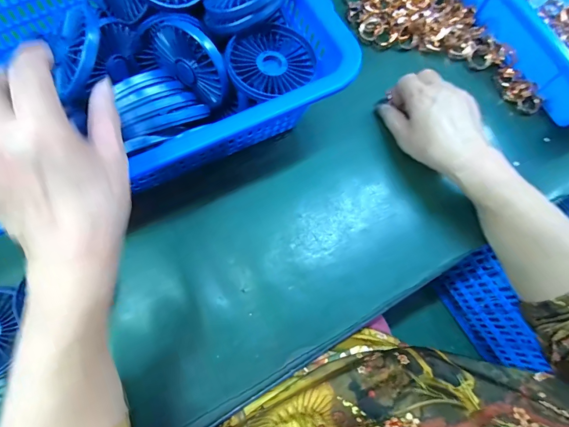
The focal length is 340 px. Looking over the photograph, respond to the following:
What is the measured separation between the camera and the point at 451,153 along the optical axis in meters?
0.333

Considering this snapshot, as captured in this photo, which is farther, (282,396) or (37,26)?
(37,26)

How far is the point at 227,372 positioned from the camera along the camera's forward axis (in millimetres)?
323

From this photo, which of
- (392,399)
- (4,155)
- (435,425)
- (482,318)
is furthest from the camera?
(482,318)

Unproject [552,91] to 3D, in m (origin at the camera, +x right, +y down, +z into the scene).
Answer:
(0.293, -0.135, 0.401)

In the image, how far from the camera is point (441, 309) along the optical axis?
1.054 meters

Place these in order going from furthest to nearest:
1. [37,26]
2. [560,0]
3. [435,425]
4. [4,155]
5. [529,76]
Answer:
[560,0], [529,76], [37,26], [435,425], [4,155]

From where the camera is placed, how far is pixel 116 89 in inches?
11.45

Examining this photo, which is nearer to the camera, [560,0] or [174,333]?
[174,333]

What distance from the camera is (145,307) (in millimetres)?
335

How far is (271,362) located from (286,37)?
0.321 m

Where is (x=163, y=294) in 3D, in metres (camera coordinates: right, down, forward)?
(-0.128, 0.086, 0.343)

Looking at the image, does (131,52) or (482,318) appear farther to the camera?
(482,318)

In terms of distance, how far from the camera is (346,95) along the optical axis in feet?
1.448

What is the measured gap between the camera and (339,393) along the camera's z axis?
0.270 m

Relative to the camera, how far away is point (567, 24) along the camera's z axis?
446mm

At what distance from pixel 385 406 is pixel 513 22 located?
0.421 meters

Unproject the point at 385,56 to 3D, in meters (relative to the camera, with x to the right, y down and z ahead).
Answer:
(0.125, -0.199, 0.437)

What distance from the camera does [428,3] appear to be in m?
0.434

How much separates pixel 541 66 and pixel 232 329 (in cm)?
43.7

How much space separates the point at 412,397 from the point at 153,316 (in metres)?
0.242

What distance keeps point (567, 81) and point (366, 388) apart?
0.375m

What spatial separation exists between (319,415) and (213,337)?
12.9cm
